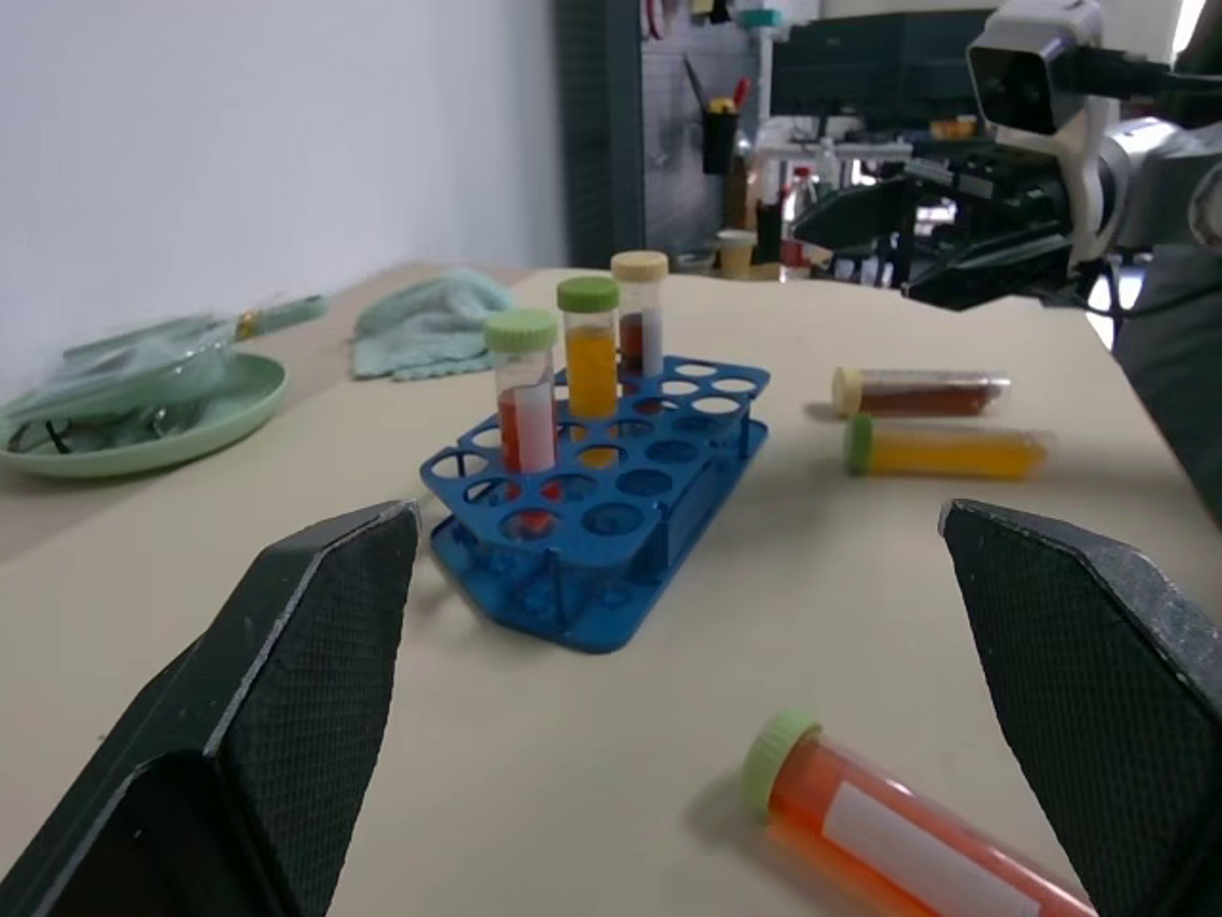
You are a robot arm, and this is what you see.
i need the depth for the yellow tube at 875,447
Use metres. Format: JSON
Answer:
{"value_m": 0.439}
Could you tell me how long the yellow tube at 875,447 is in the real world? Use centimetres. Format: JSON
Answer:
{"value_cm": 11.2}
